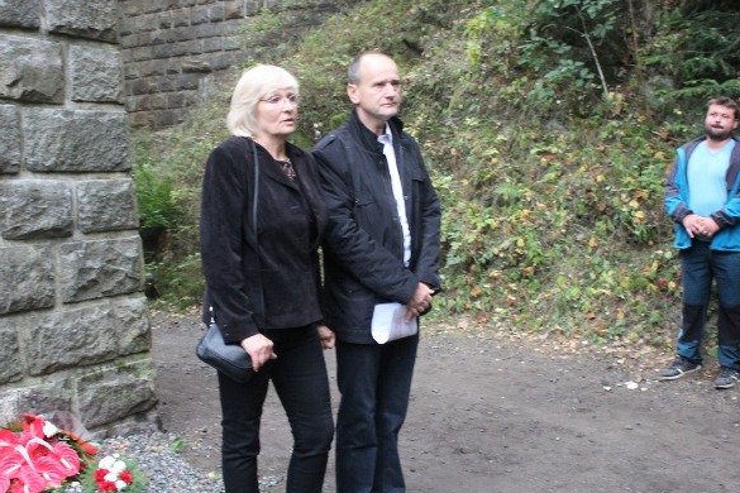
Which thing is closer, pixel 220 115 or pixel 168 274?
pixel 168 274

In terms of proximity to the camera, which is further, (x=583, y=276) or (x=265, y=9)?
(x=265, y=9)

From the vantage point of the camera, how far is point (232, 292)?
9.61 feet

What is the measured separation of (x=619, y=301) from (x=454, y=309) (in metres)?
1.61

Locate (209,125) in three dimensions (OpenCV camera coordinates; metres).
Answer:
(-2.47, -1.85, 12.69)

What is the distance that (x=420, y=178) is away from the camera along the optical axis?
3.67m

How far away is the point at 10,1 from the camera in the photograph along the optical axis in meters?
4.26

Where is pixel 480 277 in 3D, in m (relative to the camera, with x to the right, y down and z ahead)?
(1.10, 0.31, 8.23)

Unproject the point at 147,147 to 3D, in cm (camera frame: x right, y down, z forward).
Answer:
(-373, -166, 1378)

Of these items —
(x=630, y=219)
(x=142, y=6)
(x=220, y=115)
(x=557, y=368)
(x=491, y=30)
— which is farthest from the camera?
(x=142, y=6)

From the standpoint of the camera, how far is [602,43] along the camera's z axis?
9.17 metres

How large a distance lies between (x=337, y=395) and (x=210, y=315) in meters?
3.18

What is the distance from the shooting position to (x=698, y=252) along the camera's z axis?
6.00 m

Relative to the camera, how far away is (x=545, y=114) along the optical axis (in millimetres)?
9142

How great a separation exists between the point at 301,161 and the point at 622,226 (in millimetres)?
5185

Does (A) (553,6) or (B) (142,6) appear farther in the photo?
(B) (142,6)

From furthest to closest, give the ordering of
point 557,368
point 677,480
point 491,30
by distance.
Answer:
1. point 491,30
2. point 557,368
3. point 677,480

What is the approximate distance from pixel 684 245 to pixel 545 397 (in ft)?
4.94

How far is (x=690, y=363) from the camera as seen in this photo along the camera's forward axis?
20.2ft

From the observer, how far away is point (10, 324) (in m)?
4.20

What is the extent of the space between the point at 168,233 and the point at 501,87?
462 cm

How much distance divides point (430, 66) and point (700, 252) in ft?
17.2

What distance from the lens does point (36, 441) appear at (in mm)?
3949
